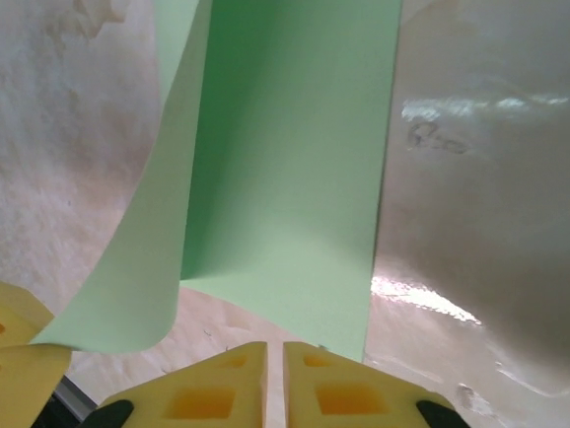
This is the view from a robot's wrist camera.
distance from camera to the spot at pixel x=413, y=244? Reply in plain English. The spot at pixel x=413, y=244 appears at a camera distance of 10.4 centimetres.
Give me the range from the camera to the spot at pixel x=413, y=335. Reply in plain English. From the look of it, the spot at pixel x=413, y=335 is 11.0 centimetres from the camera.
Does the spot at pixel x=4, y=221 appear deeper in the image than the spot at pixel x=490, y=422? Yes.
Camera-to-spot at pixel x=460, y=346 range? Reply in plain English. The z-distance from the camera to the spot at pixel x=460, y=346 is 10.2 centimetres.
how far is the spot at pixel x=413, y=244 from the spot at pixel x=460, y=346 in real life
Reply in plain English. Measured point to point, the spot at pixel x=460, y=346 and the spot at pixel x=413, y=244 are 2.9 centimetres apart.
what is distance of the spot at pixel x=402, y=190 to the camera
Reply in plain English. The spot at pixel x=402, y=190 appears at a camera distance of 10.2 centimetres.
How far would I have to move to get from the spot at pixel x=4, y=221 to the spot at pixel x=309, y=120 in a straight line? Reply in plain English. From the spot at pixel x=4, y=221 to the spot at pixel x=309, y=120 it is 35.9 centimetres.
